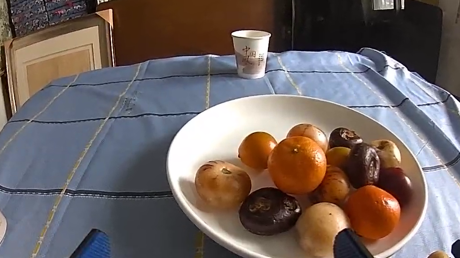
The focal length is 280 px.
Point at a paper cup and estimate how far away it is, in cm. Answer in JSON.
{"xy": [251, 44], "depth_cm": 46.3}
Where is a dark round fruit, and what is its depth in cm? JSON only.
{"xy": [268, 211], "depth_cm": 20.3}
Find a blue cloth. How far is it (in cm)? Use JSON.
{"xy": [77, 162], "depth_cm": 31.2}
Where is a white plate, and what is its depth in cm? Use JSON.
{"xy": [214, 134], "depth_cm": 31.2}
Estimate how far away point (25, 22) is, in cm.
112.2
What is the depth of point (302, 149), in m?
0.202
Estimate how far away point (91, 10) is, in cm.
117.1
